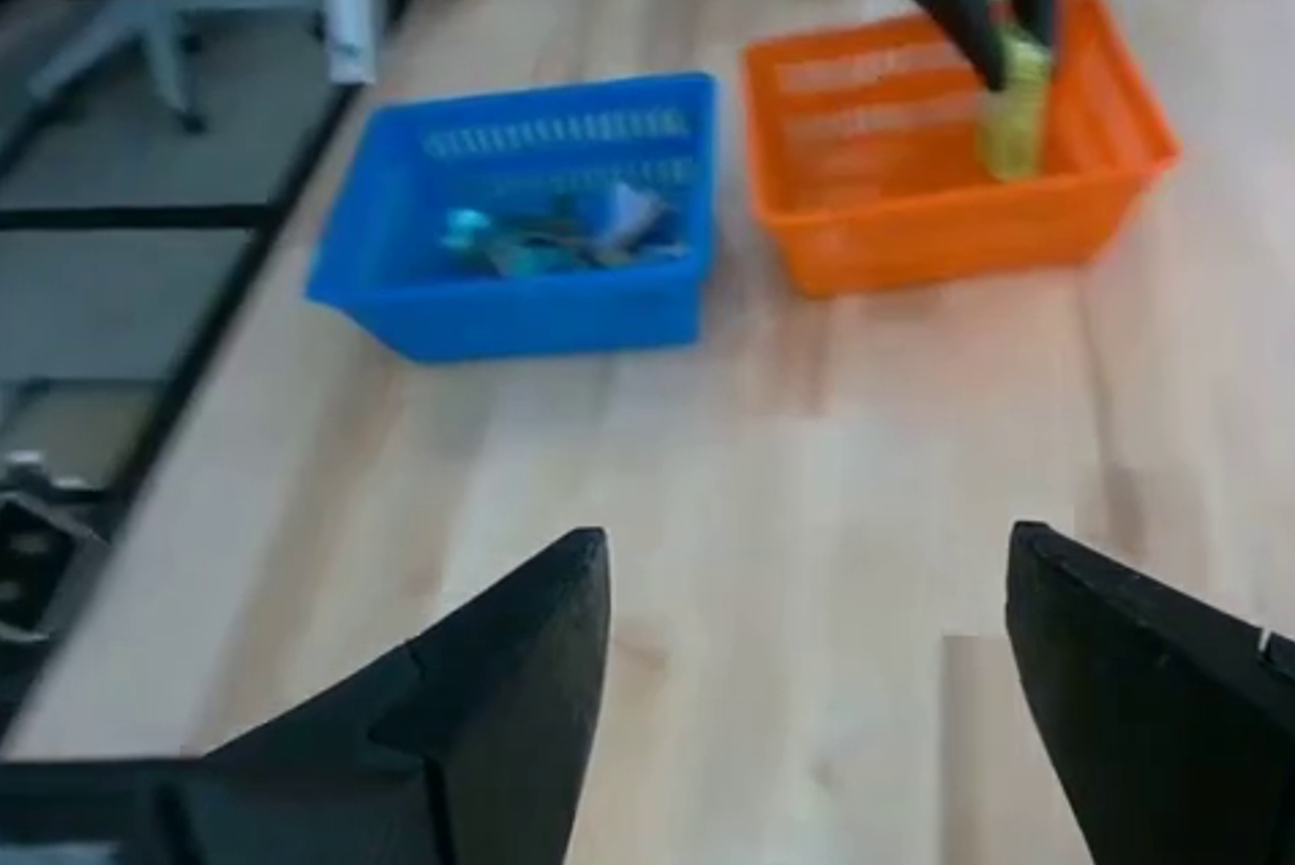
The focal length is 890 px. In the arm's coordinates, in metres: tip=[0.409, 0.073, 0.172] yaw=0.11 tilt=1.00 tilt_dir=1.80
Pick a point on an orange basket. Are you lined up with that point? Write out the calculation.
Orange basket: pixel (952, 197)
Where the gripper would land if lowered vertically: (896, 848)
Error right in the picture: about 0.043 m
Error up in the picture: about 0.199 m
Picture right, in the arm's axes = (cos(yaw), sin(yaw)) = (cos(0.11), sin(0.11)) = (0.994, 0.110)
Picture up, in the arm's axes = (-sin(yaw), cos(yaw)) = (-0.110, 0.994)
Move = error right * picture right + error up * picture up = 0.043 * (0.994, 0.110) + 0.199 * (-0.110, 0.994) = (0.021, 0.203) m
Target = tip + move = (0.409, 0.073) + (0.021, 0.203) = (0.430, 0.276) m
Distance to move = sqrt(0.021^2 + 0.203^2) = 0.204 m
Lined up (within 0.02 m)? 0.204 >= 0.02, so no
